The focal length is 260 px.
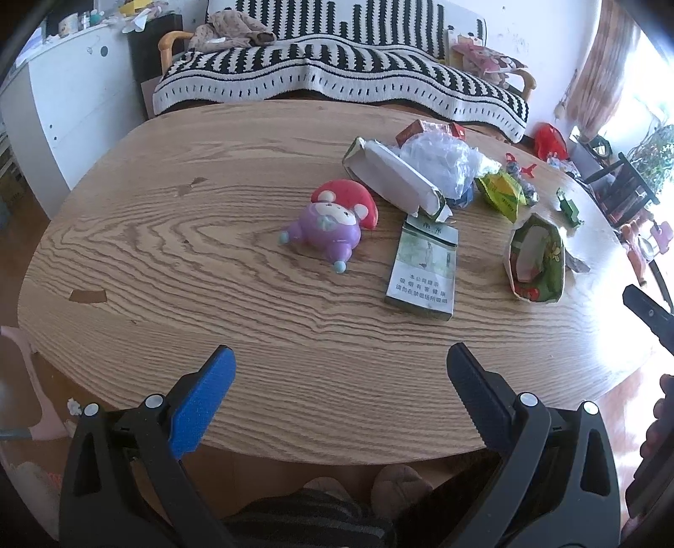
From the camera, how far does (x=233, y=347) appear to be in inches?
6.79

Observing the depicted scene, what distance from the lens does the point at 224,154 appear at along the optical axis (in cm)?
30.4

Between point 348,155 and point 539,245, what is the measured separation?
22.3 cm

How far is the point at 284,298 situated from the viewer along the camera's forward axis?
200 mm

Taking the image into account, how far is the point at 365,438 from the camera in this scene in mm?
147

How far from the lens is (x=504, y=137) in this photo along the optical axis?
37.05 inches

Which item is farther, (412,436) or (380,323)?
(380,323)

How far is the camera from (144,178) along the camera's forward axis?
0.27 m

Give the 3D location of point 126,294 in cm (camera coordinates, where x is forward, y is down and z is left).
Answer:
(18.1, 2.0, 19.7)

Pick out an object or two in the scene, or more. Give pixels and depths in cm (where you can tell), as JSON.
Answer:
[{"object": "open snack bag", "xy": [535, 257], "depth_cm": 20.7}, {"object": "white-green carton", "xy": [396, 179], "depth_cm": 22.5}, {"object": "white cabinet", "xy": [55, 110]}, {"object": "green cigarette pack", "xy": [423, 265], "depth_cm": 21.4}, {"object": "oval wooden table", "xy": [210, 261], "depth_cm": 21.0}]

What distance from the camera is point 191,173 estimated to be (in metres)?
0.28

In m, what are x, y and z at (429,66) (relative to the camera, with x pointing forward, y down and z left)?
(0.755, -0.841, -0.367)

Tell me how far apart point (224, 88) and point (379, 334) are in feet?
3.31

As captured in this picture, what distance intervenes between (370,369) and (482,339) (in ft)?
0.34

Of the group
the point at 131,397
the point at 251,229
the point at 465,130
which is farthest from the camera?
the point at 465,130

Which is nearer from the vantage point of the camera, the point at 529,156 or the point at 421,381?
the point at 421,381

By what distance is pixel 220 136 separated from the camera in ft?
1.09

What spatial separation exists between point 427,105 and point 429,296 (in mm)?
987
